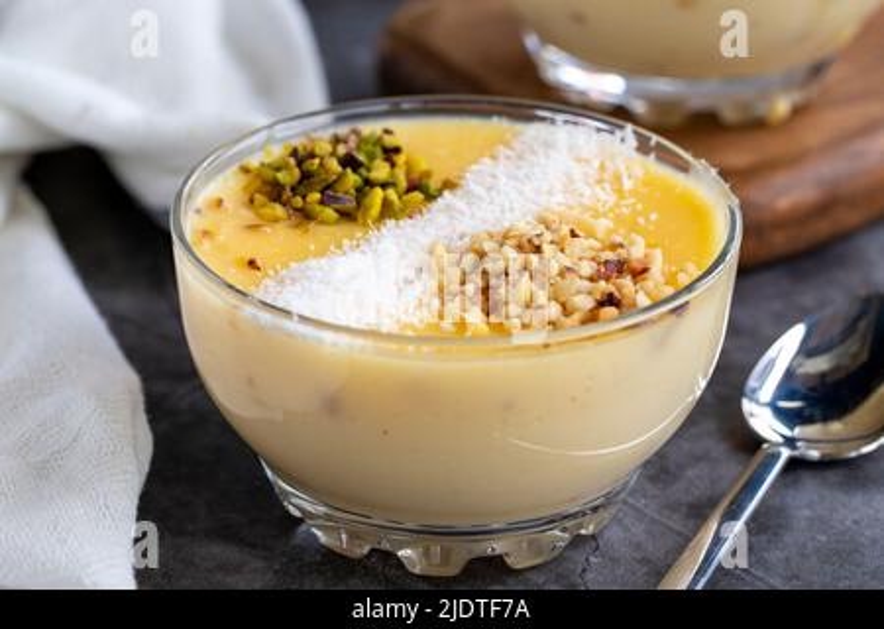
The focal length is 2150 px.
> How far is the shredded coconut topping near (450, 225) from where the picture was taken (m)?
The camera is 0.45m from the shredded coconut topping near (450, 225).
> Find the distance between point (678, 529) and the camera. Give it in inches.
The depth is 18in.
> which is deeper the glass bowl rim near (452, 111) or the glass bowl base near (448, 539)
I think the glass bowl rim.
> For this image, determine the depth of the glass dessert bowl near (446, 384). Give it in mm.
About 404mm.
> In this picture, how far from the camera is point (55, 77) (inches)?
I'd estimate 22in.
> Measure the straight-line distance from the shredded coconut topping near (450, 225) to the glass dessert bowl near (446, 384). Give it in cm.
Around 6cm, point to point.
